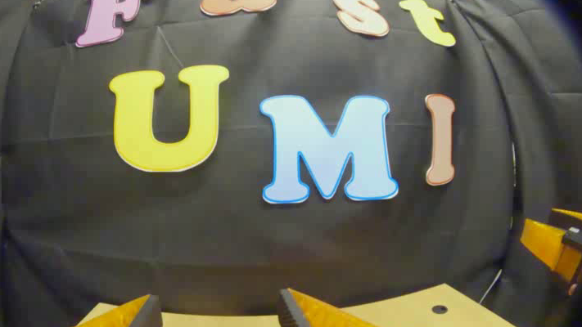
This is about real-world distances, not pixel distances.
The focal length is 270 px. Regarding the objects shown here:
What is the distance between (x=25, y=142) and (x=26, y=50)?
545 millimetres

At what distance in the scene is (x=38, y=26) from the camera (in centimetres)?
60.5

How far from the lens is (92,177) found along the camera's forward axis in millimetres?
580

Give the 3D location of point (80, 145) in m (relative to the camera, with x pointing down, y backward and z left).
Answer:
(-0.070, -0.585, 0.608)

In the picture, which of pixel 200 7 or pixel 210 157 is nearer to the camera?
pixel 210 157

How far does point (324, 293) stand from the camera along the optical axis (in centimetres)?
67.9

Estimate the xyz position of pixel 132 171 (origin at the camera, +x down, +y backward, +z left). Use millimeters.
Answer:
(21, -609, 423)

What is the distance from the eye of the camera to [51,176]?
547mm

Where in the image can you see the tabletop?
[455, 326]

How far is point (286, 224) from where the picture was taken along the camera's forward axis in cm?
67.5

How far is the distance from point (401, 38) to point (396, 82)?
248mm

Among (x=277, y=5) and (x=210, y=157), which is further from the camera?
(x=277, y=5)

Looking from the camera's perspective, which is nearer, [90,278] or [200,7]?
[90,278]

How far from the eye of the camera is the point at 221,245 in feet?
2.073

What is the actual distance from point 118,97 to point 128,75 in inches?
3.55

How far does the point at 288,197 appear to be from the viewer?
0.684 metres

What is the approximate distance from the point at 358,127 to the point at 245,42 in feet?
1.502

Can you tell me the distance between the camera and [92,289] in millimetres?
525
